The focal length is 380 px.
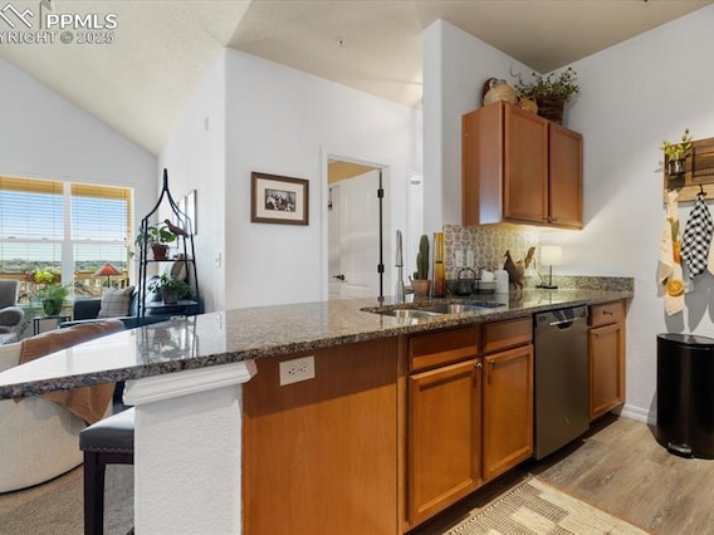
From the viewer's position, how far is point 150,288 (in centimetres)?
383

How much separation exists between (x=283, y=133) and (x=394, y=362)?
2439 mm

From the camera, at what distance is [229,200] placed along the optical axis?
2994 mm

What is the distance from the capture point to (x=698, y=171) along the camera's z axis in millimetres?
2512

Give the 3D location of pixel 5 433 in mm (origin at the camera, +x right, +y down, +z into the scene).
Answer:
(-1787, 848, 1968)

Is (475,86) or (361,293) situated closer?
(475,86)

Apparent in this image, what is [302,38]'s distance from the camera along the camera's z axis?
286 centimetres

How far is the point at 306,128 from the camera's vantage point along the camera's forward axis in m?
3.39

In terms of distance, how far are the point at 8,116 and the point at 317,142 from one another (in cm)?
464

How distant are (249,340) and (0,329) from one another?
410 centimetres

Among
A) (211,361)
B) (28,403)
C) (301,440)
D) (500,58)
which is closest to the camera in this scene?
(211,361)

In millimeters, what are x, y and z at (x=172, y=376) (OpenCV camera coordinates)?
(-467, 276, 975)

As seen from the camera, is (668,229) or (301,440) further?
(668,229)

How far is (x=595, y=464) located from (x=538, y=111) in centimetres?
249

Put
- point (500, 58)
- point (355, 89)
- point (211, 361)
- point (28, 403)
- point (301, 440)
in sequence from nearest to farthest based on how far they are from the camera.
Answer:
point (211, 361) < point (301, 440) < point (28, 403) < point (500, 58) < point (355, 89)

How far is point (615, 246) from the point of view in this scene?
117 inches

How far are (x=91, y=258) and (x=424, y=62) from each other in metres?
5.57

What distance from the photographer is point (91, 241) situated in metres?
5.79

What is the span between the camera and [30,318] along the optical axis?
4.65 metres

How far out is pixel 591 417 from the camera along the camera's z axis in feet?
8.11

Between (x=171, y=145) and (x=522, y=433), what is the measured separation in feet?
17.3

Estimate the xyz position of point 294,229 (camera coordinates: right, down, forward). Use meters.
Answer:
(-0.54, -0.33, 3.34)

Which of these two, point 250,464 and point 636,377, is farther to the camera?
point 636,377
